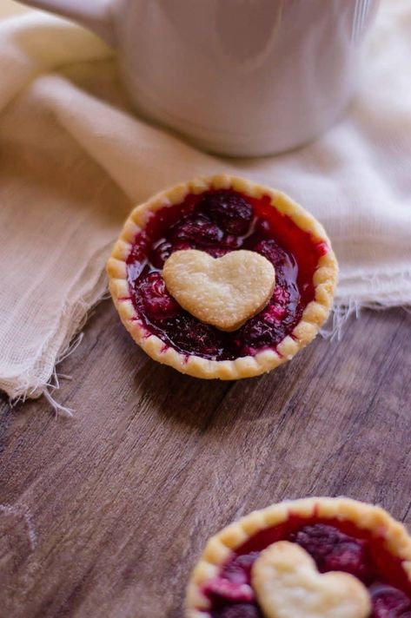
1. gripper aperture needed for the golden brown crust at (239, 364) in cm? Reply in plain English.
Approximately 7.3 centimetres.
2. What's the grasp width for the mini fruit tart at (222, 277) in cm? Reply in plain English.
I'd put it at 7.4 centimetres.
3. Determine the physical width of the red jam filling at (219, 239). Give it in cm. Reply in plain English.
6.6 centimetres, roughly.
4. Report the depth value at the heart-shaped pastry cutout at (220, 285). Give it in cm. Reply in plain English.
38.3 centimetres.
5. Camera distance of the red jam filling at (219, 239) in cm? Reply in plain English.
The depth is 39.8 centimetres.
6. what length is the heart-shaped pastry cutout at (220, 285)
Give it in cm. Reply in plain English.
It comes to about 3.5 centimetres.
